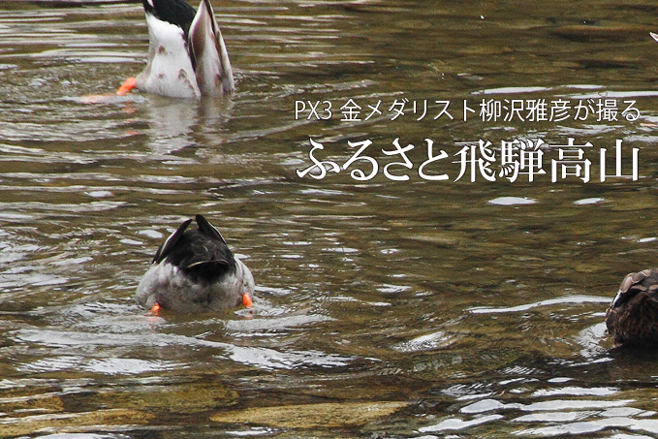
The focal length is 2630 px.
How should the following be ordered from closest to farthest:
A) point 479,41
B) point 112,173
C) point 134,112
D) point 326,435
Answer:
1. point 326,435
2. point 112,173
3. point 134,112
4. point 479,41

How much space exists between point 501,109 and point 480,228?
5.70 meters

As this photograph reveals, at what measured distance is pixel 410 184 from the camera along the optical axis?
18.0 m

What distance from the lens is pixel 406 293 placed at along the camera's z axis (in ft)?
44.5

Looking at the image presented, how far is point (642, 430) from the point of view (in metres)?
9.19

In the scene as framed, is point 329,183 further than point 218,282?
Yes

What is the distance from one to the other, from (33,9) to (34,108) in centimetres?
799

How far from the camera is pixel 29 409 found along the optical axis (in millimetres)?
10178

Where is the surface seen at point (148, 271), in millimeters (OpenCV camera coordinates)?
(-933, 271, 13580)

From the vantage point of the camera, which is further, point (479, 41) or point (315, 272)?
point (479, 41)

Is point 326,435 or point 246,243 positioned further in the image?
point 246,243

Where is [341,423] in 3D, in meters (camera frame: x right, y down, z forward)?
(0.05, 0.74, 9.55)

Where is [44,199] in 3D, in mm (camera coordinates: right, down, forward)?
(-1829, -131, 16849)

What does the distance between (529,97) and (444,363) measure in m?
10.9

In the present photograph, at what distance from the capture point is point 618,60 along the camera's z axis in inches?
983

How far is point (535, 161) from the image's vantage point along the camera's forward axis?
19.0 metres

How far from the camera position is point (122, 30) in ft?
92.4

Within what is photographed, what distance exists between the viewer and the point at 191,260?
1303 centimetres

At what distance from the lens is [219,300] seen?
13324mm

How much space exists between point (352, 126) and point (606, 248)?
6.08 m

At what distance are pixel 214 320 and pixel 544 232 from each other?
3.16m

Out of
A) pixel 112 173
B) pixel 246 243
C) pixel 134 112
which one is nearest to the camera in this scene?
pixel 246 243

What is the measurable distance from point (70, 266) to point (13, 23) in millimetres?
14013
